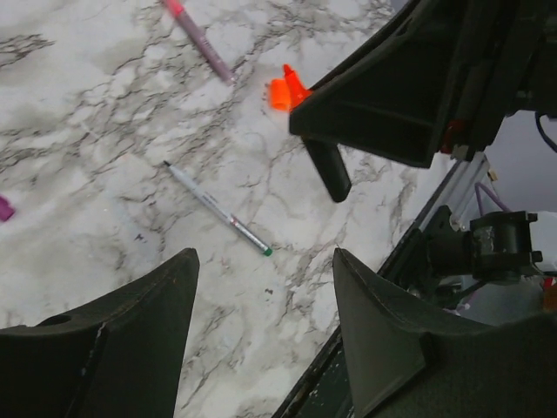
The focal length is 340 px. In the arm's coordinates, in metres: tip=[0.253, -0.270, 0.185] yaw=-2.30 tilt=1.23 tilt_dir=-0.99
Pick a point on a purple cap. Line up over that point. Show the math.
Purple cap: pixel (6, 211)
Going straight down, the gripper lands at: (152, 280)
Gap right in the picture ≈ -0.103 m
Gap up in the picture ≈ 0.041 m
Picture right, in the arm's axes = (cos(yaw), sin(yaw)) = (cos(-2.30), sin(-2.30)) = (-0.666, -0.746)
Picture up, in the arm's axes = (-sin(yaw), cos(yaw)) = (0.746, -0.666)
Move = gap right · picture right + gap up · picture up = -0.103 · (-0.666, -0.746) + 0.041 · (0.746, -0.666) = (0.099, 0.050) m
Target = tip + move = (0.253, -0.270) + (0.099, 0.050) = (0.352, -0.220) m
Length of the move = √(0.099² + 0.050²) = 0.111 m
Lined up before moving (within 0.02 m)? 0.111 ≥ 0.02, so no
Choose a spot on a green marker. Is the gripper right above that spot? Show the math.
Green marker: pixel (183, 178)
Going straight down, the gripper lands at: (152, 280)
Gap right in the picture ≈ 0.016 m
Gap up in the picture ≈ 0.090 m
Picture right, in the arm's axes = (cos(yaw), sin(yaw)) = (cos(-2.30), sin(-2.30)) = (-0.666, -0.746)
Picture up, in the arm's axes = (-sin(yaw), cos(yaw)) = (0.746, -0.666)
Move = gap right · picture right + gap up · picture up = 0.016 · (-0.666, -0.746) + 0.090 · (0.746, -0.666) = (0.056, -0.072) m
Target = tip + move = (0.253, -0.270) + (0.056, -0.072) = (0.309, -0.342) m
Length of the move = √(0.056² + (-0.072)²) = 0.091 m
Lined up (within 0.02 m)? 0.091 ≥ 0.02, so no
